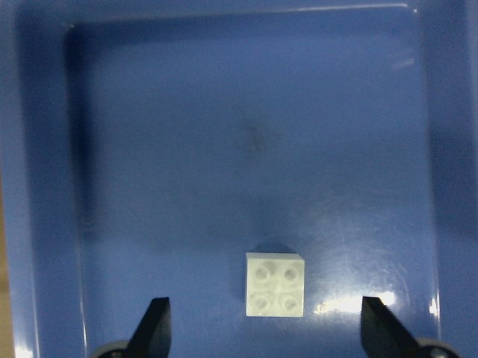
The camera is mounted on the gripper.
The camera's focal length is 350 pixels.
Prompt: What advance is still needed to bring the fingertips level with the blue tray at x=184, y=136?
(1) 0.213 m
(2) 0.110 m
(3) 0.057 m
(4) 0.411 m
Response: (3) 0.057 m

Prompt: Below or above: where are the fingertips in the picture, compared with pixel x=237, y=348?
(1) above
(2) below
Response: (1) above

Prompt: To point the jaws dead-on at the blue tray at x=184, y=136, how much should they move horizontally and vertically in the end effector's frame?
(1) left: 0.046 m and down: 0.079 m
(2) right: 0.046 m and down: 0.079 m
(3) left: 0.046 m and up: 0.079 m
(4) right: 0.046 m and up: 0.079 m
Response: (3) left: 0.046 m and up: 0.079 m

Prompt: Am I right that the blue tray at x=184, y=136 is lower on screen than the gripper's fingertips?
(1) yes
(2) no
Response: (2) no

